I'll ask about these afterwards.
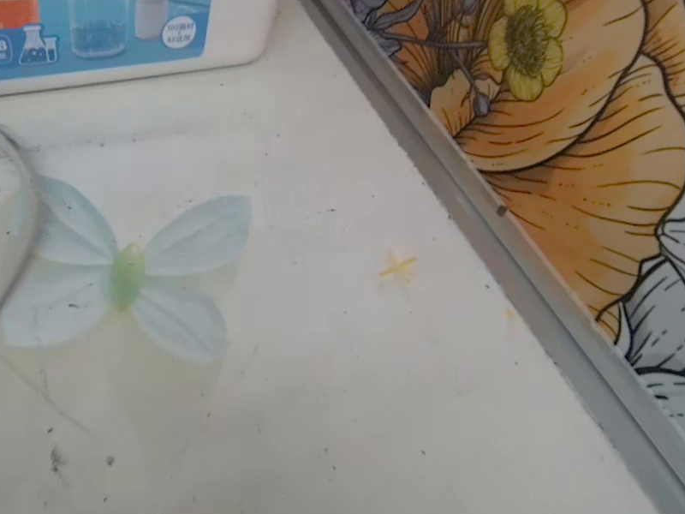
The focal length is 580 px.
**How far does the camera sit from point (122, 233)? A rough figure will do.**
I'd say 0.24 m.

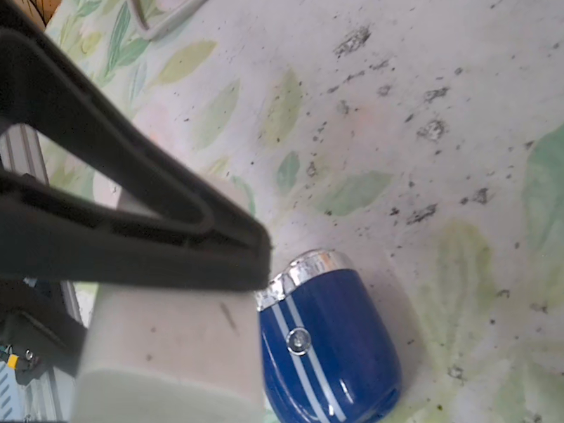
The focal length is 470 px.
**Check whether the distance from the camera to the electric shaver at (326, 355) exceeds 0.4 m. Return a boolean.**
False

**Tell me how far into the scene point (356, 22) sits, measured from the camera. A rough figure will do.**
0.28 m from the camera.

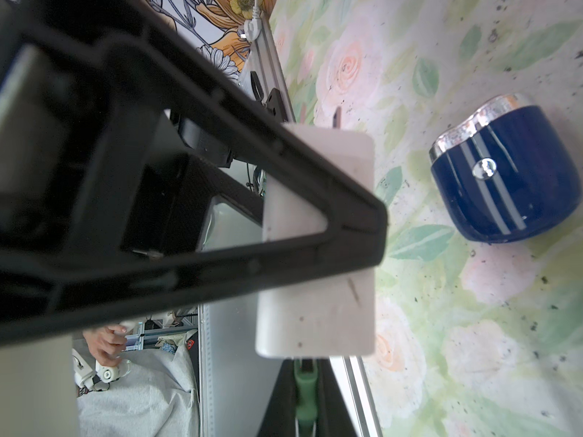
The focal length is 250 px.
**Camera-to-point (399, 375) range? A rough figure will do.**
About 0.18 m from the camera.

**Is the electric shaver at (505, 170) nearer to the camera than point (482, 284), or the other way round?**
The electric shaver at (505, 170) is nearer.

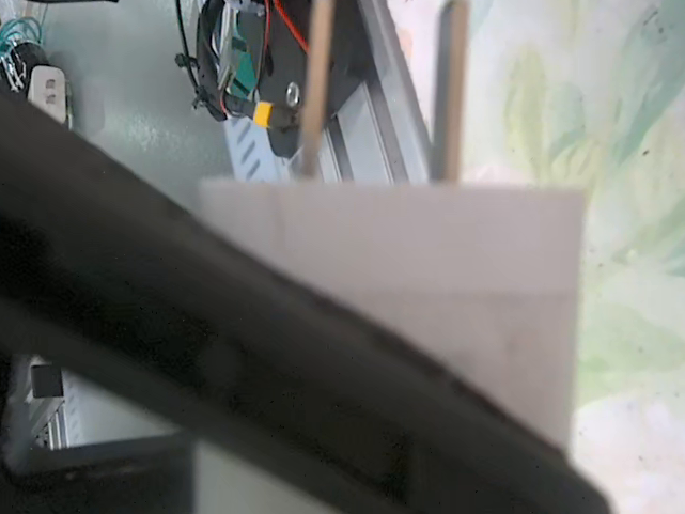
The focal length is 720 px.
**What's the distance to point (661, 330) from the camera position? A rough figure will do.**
The camera is 0.18 m from point (661, 330).

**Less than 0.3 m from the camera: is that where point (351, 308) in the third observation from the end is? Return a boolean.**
True

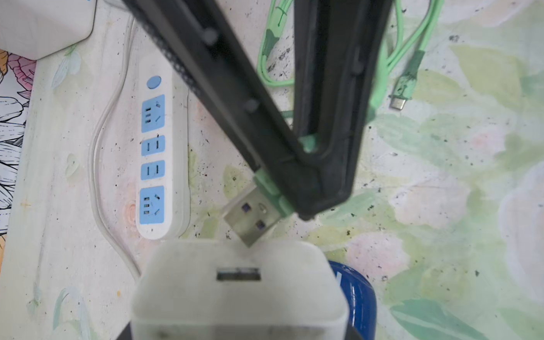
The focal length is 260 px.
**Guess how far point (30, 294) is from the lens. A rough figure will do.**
Around 0.37 m.

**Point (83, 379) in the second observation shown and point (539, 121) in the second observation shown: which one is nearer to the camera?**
Point (83, 379) in the second observation shown is nearer the lens.

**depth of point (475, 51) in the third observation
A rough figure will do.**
0.16 m, roughly.

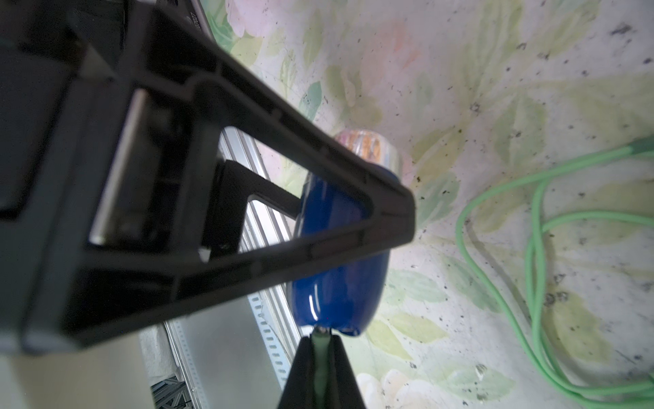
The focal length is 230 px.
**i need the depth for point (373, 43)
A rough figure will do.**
Roughly 0.17 m.

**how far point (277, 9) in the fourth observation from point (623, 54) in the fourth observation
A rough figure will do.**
Looks like 0.19 m.

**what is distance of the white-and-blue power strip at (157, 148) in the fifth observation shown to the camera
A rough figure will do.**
About 0.26 m.

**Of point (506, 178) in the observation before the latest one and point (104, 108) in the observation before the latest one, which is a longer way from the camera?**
That's point (104, 108) in the observation before the latest one.

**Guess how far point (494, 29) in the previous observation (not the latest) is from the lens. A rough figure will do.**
Approximately 0.19 m.

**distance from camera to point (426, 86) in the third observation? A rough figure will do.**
Approximately 0.19 m.

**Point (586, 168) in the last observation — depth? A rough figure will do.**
That's 0.12 m.

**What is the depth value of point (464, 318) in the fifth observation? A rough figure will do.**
Close to 0.18 m.

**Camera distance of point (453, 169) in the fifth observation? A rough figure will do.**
Depth: 0.19 m.

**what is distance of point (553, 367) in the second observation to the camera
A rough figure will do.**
That's 0.18 m.

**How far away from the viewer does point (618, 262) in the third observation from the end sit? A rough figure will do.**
0.20 m.

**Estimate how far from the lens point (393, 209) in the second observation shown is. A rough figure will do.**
Maybe 0.23 m.

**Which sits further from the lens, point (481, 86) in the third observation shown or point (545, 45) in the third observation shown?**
Point (481, 86) in the third observation shown, I'd say.

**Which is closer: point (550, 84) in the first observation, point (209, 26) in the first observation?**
The nearer one is point (209, 26) in the first observation.

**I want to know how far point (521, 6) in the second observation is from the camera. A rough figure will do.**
Approximately 0.24 m.

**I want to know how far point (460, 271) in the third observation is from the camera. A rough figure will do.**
Roughly 0.15 m from the viewpoint.

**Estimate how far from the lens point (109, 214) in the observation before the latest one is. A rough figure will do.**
About 0.32 m from the camera.

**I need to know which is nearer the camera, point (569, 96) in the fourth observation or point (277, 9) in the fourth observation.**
Point (569, 96) in the fourth observation sits closer.

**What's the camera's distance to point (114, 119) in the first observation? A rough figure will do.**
Close to 0.27 m.

